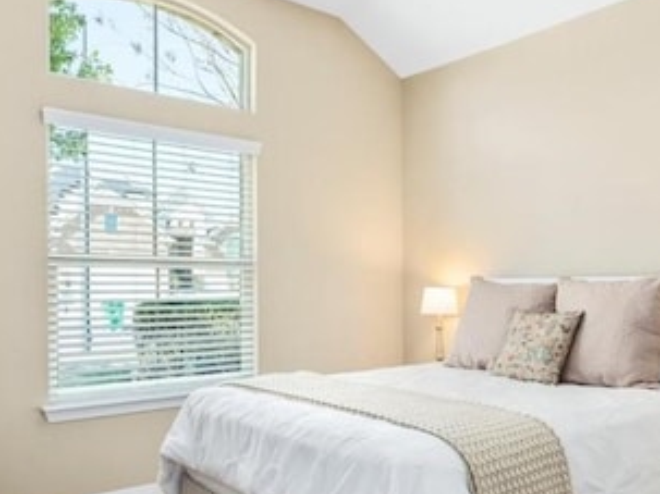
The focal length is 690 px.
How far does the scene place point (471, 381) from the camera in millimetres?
3087

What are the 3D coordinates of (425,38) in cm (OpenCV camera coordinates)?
(66, -139, 468)

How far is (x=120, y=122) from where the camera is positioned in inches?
149

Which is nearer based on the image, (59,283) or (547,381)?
(547,381)

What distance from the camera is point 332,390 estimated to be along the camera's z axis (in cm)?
269

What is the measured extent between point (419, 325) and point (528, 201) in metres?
1.27

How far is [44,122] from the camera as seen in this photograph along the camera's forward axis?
142 inches

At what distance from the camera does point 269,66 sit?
4.45m

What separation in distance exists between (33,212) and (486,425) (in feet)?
8.41

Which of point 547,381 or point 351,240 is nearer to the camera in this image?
point 547,381

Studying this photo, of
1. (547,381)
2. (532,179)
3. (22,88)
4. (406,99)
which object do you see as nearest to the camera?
(547,381)

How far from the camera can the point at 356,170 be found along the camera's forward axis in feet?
15.9

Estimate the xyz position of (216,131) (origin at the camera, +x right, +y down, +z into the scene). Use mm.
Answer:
(-654, -672, 4177)

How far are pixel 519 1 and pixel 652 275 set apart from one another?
176 cm

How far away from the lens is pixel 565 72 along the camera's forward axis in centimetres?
401

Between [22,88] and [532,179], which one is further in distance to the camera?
[532,179]

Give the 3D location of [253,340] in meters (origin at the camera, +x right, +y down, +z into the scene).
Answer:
(-0.46, 0.59, 4.29)

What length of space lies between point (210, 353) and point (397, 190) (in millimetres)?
1875

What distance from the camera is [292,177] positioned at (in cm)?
451

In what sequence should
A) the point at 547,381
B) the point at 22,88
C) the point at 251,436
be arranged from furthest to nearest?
1. the point at 22,88
2. the point at 547,381
3. the point at 251,436

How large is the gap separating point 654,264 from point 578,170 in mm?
727

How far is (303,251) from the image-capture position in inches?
178

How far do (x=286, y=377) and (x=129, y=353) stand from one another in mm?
1217
